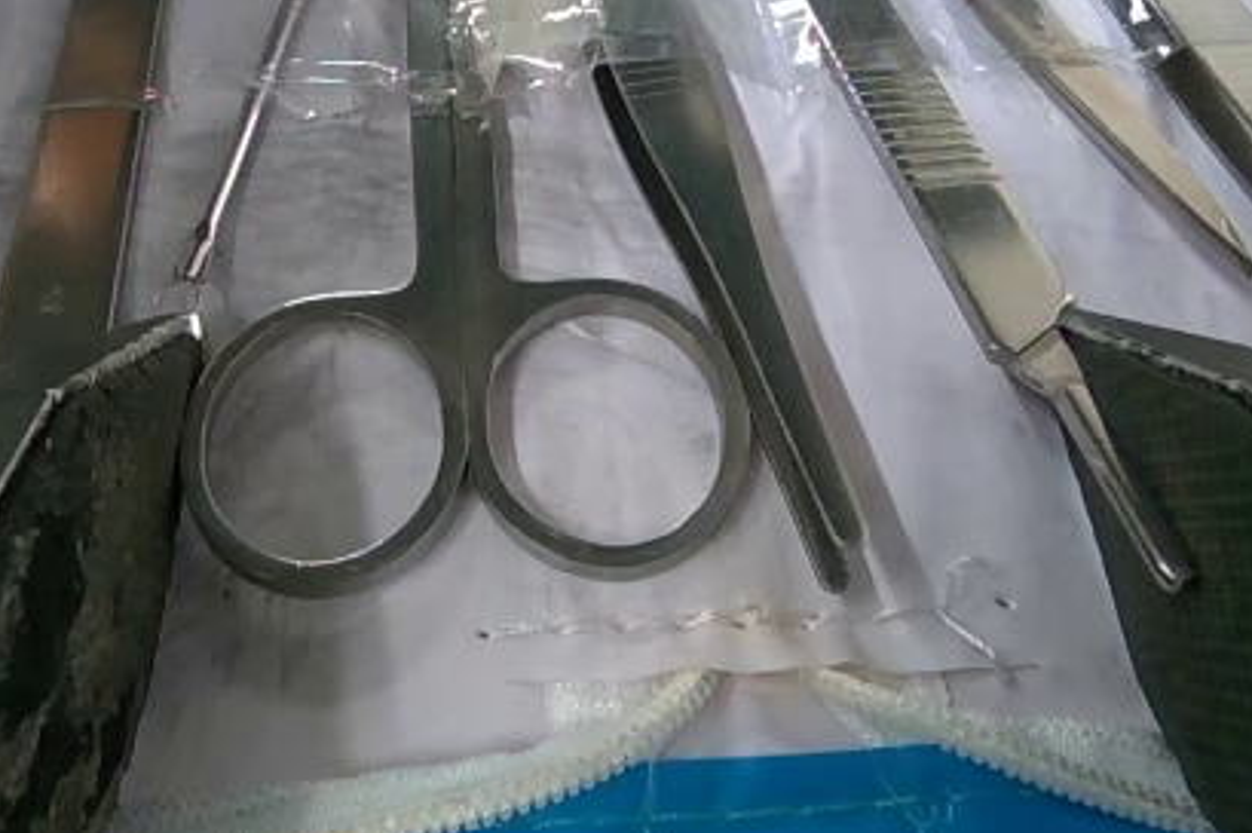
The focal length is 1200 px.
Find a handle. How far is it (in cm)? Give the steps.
Pixel: (326, 313)
Edges: (182, 470), (466, 423)
Size in the image = sqrt((466 - 182)^2 + (470 - 423)^2) = 288 px
Real size: about 2.3 cm
Distance from the camera = focal length * real size / size in the image = 1200 * 2.3 / 288 = 9.6 cm
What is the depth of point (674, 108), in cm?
11.8
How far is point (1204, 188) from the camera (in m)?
0.119
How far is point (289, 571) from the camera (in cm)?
9.4
